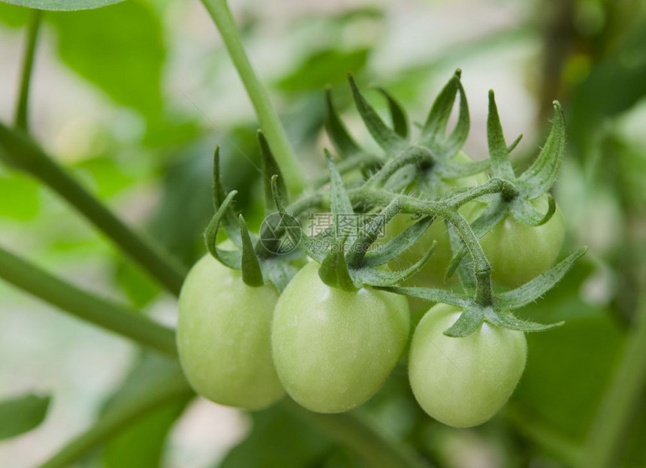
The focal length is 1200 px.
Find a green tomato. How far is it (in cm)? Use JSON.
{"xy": [227, 336], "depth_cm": 28.2}
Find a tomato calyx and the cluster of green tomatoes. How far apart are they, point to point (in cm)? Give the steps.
Tomato calyx: at (498, 301), depth ≈ 25.7 cm
Cluster of green tomatoes: at (366, 292), depth ≈ 25.9 cm
Difference across the image ≈ 2.8 cm
Depth difference = 25.9 − 25.7 = 0.2 cm
Total distance = √(difference across the image² + depth difference²) = √(2.8² + 0.2²) = 2.8 cm
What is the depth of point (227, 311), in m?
0.278
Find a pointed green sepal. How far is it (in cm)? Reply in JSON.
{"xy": [547, 159], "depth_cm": 26.3}
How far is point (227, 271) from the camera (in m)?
0.279
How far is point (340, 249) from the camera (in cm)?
24.6
